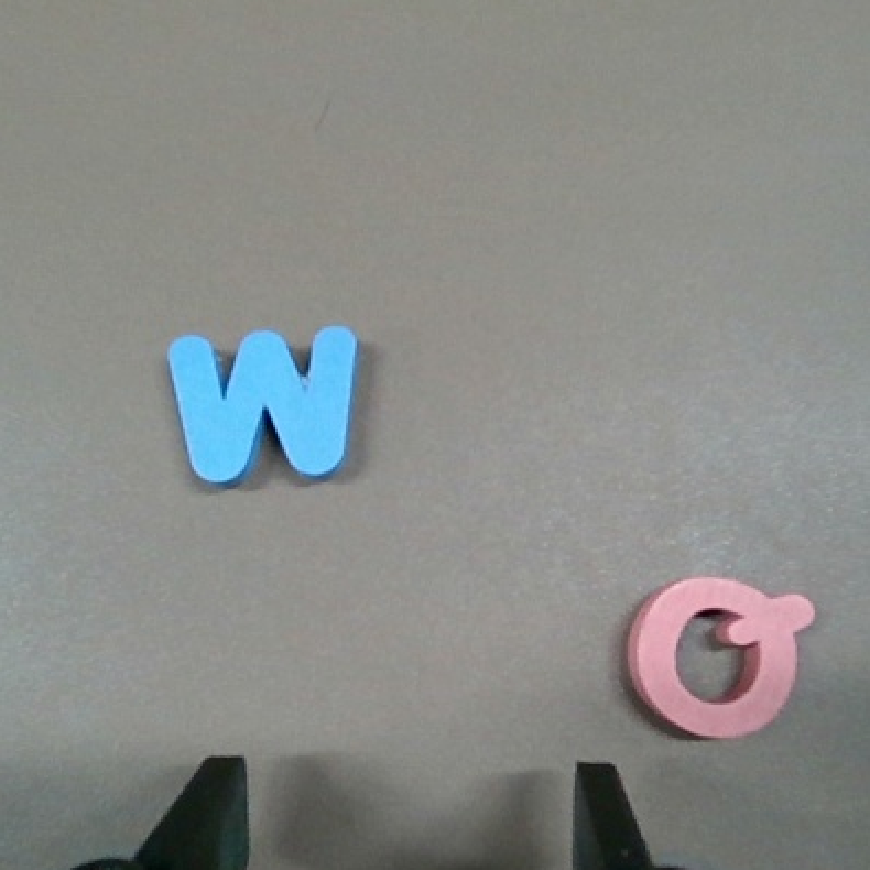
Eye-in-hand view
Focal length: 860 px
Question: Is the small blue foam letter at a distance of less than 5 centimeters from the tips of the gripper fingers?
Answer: No.

